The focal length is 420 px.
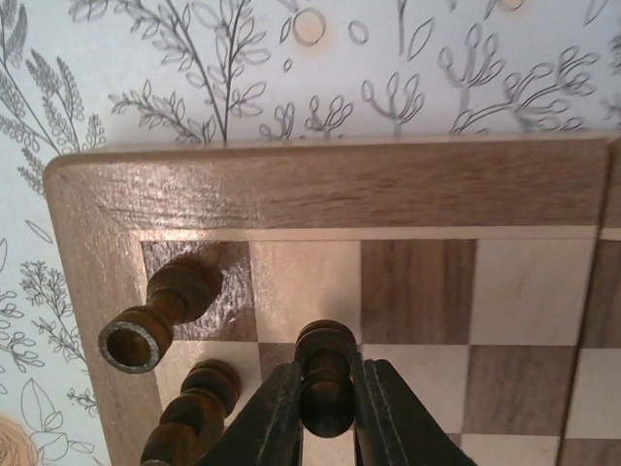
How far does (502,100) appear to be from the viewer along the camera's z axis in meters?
0.116

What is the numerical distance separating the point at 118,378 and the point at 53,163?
0.217ft

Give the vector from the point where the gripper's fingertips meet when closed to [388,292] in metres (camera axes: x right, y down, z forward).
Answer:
(0.015, -0.019, 0.016)

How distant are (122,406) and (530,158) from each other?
138 mm

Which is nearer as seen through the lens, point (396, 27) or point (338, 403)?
point (338, 403)

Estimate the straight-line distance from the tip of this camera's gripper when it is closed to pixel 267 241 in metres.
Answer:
0.040

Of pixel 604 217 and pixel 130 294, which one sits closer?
pixel 604 217

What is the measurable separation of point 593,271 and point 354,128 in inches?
2.93

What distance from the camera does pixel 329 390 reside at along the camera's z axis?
0.083m

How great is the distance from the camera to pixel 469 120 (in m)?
0.118

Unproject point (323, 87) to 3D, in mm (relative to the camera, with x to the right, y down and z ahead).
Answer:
(4, -42, 120)

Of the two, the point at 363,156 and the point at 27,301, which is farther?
the point at 27,301

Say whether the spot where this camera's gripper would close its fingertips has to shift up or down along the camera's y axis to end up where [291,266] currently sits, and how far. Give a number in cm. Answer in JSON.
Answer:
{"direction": "up", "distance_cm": 2.6}

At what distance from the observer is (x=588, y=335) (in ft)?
0.352

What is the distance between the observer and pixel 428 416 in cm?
6.6

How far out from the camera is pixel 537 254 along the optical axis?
0.103 meters

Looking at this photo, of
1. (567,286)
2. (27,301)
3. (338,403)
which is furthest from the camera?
(27,301)

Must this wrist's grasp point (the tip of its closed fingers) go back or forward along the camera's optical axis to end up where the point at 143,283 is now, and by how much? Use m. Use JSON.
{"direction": "forward", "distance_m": 0.024}

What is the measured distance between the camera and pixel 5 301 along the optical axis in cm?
15.5

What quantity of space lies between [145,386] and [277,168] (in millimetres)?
81

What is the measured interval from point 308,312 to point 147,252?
0.047 metres

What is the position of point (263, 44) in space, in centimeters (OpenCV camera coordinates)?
(-1.3, -5.3, 11.8)

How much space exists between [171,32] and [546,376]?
144mm

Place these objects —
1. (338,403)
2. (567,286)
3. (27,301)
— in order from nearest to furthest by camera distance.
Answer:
1. (338,403)
2. (567,286)
3. (27,301)

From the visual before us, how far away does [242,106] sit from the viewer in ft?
0.408

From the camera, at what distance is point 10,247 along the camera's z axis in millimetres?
148

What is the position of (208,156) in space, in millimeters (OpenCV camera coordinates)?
(-26, -19, 106)
